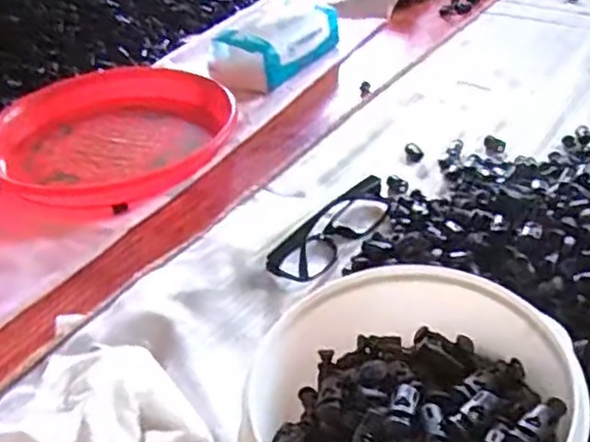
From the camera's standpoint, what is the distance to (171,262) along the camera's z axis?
1.785ft

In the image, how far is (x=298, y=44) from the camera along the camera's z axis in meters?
0.79

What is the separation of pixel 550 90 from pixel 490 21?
218mm

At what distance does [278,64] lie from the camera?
77.5 cm

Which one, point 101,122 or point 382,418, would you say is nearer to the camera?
point 382,418

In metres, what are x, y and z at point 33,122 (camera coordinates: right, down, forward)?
(-0.285, -0.107, 0.752)

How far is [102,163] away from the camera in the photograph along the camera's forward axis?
26.81 inches

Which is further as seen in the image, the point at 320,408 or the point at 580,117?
the point at 580,117

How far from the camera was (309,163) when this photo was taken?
2.161ft

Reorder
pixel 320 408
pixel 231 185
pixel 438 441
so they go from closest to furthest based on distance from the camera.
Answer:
1. pixel 438 441
2. pixel 320 408
3. pixel 231 185

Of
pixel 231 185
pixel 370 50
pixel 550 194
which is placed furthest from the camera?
pixel 370 50

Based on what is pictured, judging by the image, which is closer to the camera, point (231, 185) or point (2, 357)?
point (2, 357)

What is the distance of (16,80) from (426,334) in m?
0.67

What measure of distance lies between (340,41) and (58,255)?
1.548 feet

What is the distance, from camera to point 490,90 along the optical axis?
29.02 inches

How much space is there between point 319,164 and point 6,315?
0.992ft

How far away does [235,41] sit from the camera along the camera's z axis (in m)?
0.78

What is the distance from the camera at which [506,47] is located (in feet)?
2.73

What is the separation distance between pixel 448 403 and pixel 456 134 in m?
0.38

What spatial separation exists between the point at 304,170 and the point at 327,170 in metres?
0.02

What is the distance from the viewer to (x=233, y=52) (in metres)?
0.79

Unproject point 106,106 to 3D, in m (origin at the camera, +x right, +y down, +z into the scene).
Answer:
(-0.214, -0.130, 0.782)

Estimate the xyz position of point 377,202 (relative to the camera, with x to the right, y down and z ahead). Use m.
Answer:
(0.071, -0.016, 0.585)
